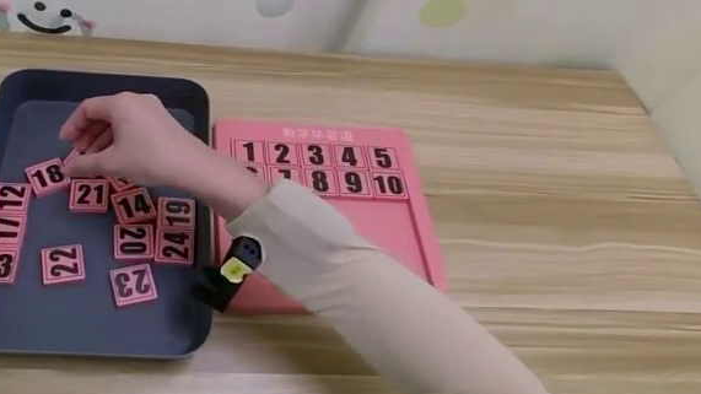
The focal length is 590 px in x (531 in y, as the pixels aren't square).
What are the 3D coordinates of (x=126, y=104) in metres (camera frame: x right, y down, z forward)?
(-0.144, -0.066, 0.363)

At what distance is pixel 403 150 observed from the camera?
1.915 ft

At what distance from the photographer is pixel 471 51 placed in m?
0.689

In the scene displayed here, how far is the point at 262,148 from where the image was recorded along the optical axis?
53.2 cm

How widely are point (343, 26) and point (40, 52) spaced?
12.49 inches

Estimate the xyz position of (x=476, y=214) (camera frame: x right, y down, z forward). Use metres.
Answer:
(0.108, 0.015, 0.582)

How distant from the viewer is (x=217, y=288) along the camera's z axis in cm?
37.9

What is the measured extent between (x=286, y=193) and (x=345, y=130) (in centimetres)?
23.7

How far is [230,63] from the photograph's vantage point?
1.938 ft

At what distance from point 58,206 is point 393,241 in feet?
0.921

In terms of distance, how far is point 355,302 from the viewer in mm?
364

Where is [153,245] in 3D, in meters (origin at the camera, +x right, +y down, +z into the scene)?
(-0.151, 0.044, 0.448)

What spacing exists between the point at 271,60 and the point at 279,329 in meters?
0.308

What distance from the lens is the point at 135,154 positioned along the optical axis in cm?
35.6

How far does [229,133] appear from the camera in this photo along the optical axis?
53.1 centimetres

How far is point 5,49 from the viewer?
20.31 inches

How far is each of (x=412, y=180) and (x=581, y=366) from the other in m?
0.194
